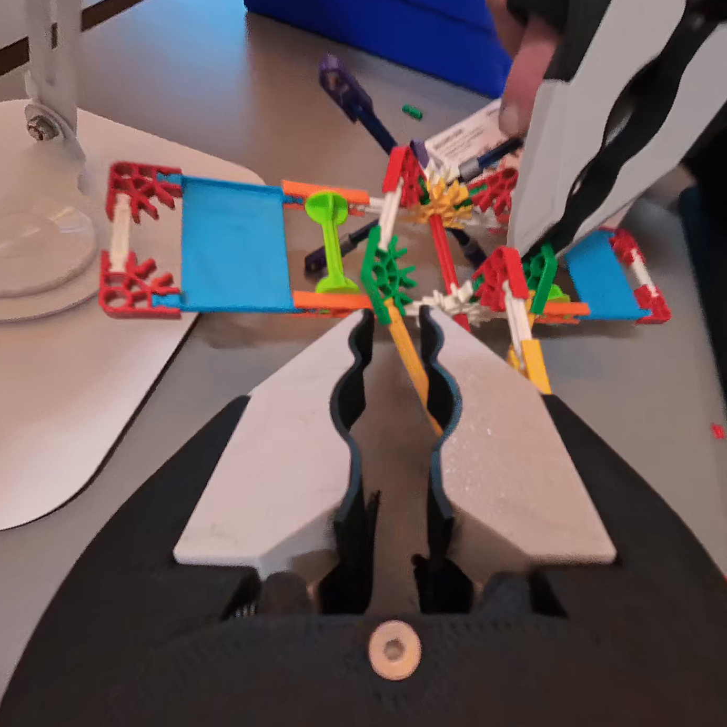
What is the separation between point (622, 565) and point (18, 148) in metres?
0.33

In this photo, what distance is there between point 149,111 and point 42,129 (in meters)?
0.08

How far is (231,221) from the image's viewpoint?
0.17 meters

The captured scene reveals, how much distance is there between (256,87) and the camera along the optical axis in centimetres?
33.6

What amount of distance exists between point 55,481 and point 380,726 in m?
0.17

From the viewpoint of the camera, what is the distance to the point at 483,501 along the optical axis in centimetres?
7.0

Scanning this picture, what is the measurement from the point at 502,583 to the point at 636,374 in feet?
0.81

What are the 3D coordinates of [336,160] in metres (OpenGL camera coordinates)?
(-0.017, 0.146, -0.306)

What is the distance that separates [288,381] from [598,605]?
0.07 m

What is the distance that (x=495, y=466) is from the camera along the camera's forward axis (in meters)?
0.08

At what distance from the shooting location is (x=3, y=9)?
12.85 inches

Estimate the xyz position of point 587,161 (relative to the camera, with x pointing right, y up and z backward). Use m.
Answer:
(0.079, 0.070, -0.140)

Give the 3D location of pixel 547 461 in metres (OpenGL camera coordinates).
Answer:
(0.034, -0.018, -0.076)

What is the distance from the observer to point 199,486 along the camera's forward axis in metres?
0.08

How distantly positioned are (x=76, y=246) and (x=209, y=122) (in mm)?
144

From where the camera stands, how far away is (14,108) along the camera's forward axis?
26.8 centimetres

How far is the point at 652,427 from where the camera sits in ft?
0.76

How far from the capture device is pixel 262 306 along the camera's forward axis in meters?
0.16
